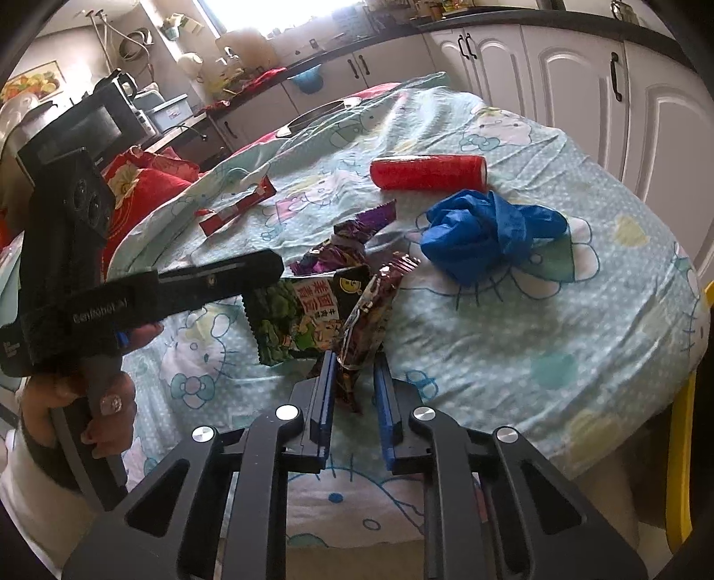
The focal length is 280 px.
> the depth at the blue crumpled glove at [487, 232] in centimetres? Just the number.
12.8
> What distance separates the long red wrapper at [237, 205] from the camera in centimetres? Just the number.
29.3
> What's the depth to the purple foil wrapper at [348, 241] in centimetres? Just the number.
17.0
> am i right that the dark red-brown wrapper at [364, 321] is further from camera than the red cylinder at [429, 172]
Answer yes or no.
no
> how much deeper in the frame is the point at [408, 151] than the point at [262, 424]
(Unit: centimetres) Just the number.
19.0
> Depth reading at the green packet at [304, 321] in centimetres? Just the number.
14.8
